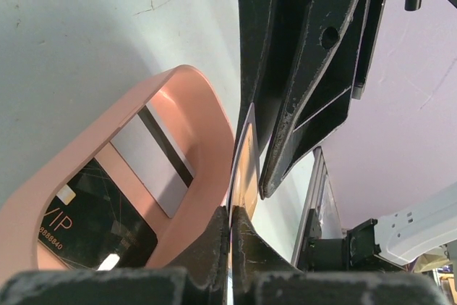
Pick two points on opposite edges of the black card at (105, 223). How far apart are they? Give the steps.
Physical size ≈ 5.4 cm
Endpoints: (66, 263), (128, 201)
Size in pixels = √((128 − 66)² + (263 − 201)²) = 88 px
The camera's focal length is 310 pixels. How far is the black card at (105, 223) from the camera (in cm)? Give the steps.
Distance from the camera = focal length × physical size ÷ size in pixels = 310 × 5.4 ÷ 88 = 19.0 cm
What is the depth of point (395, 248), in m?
0.444
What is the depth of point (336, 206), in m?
0.875
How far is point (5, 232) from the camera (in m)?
0.130
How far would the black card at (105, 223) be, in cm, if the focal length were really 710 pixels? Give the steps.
Distance from the camera = focal length × physical size ÷ size in pixels = 710 × 5.4 ÷ 88 = 43.6 cm
